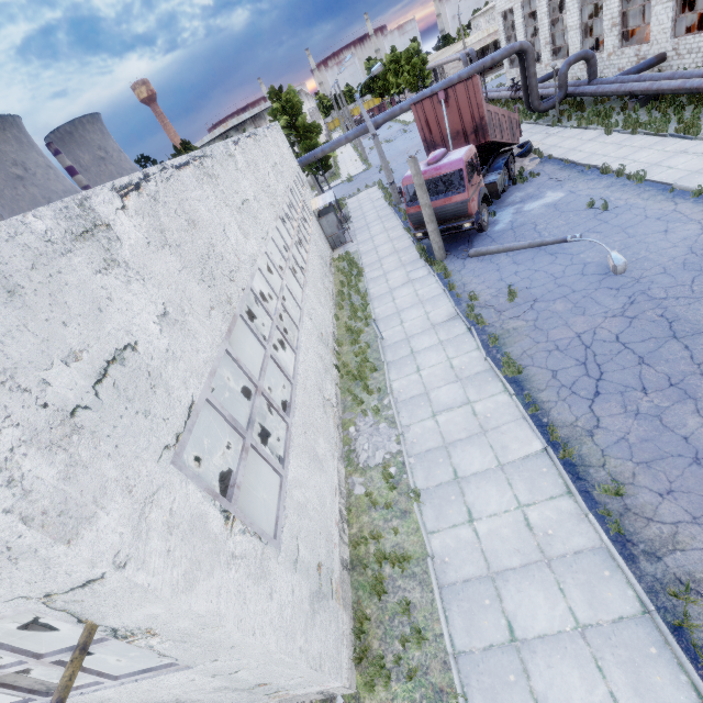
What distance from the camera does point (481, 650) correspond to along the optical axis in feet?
18.8

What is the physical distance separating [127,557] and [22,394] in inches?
68.1

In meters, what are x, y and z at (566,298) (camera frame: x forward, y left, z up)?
(10.98, -6.71, 1.66)

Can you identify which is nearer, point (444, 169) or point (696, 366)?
point (696, 366)

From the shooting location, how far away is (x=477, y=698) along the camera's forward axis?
5344 mm

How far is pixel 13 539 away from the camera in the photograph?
9.00ft

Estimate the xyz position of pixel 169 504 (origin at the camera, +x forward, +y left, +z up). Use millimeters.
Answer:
(3926, 2030, -1711)

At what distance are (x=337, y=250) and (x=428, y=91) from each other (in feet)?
39.9

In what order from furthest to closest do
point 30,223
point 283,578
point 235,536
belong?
1. point 283,578
2. point 235,536
3. point 30,223

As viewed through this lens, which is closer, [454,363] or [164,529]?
[164,529]

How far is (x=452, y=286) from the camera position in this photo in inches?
548

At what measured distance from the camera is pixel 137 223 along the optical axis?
531 centimetres

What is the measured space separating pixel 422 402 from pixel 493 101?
40862 mm

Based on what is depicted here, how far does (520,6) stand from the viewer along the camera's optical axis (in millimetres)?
33156

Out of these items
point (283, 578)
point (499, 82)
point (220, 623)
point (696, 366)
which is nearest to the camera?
point (220, 623)

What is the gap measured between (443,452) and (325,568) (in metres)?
3.84

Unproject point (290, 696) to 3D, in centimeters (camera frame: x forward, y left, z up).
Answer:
(592, 103, -582)

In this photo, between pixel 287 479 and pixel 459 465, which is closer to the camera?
pixel 287 479

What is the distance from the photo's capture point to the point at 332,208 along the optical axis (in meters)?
24.4

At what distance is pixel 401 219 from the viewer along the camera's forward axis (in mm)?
22891

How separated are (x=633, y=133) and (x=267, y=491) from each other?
23457 mm

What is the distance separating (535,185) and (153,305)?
19.7 m

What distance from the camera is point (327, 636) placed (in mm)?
5832
